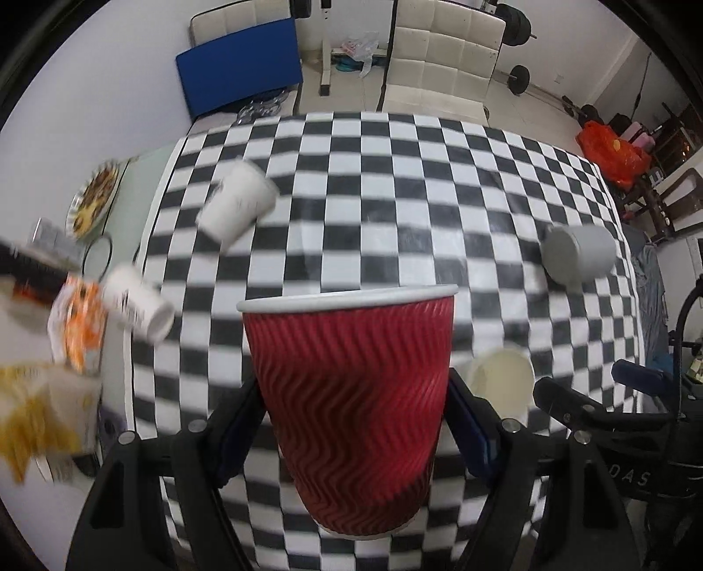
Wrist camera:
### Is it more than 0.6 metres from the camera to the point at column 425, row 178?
No

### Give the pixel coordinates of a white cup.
column 237, row 202

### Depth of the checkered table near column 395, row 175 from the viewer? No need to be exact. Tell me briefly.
0.37 metres.

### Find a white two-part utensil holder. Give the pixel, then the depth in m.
I can't find the white two-part utensil holder in this picture.

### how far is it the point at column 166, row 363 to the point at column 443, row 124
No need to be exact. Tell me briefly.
It's about 0.61 metres.

